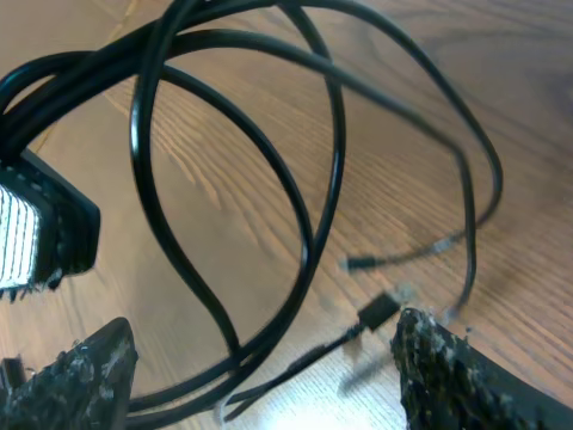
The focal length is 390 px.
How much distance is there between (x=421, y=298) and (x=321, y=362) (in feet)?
0.320

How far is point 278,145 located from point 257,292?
161 mm

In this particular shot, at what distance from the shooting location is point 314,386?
0.324 meters

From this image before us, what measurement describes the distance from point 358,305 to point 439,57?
0.770ft

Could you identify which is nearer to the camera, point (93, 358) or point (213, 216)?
point (93, 358)

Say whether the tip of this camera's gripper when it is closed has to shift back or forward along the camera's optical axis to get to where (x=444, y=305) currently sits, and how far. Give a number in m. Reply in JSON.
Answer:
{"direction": "forward", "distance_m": 0.201}

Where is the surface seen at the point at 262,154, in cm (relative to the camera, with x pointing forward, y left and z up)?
(43.6, 2.8, 6.8)

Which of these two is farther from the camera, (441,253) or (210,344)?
(210,344)

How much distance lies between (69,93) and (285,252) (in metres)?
0.304

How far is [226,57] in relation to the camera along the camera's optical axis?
52.8 centimetres

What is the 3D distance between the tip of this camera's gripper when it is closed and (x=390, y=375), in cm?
23.7

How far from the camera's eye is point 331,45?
0.436 metres

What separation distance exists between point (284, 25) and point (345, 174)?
23.7cm

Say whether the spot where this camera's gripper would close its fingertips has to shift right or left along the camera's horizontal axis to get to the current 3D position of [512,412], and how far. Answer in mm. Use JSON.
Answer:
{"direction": "right", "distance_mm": 41}

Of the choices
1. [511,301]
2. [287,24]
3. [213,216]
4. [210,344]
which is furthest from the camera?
[287,24]

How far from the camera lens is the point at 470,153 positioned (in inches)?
12.69

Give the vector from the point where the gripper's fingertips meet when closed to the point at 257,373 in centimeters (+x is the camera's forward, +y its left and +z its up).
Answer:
(25.8, 1.9, -11.0)

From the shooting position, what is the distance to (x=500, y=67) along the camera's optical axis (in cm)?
33.3

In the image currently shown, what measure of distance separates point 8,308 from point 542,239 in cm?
74.2

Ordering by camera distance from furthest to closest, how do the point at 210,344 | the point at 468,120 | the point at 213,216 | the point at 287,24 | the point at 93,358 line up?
the point at 287,24
the point at 213,216
the point at 210,344
the point at 468,120
the point at 93,358

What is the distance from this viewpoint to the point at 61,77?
8.5 cm

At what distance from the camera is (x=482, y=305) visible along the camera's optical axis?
284mm

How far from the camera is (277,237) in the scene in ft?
1.278

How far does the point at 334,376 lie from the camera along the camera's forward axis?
31.8 cm

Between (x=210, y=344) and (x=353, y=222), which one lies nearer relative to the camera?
(x=353, y=222)

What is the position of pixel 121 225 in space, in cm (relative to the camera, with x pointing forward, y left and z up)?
(52.7, 23.3, -1.4)

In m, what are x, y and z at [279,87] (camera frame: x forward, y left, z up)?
(0.456, 0.008, 0.150)
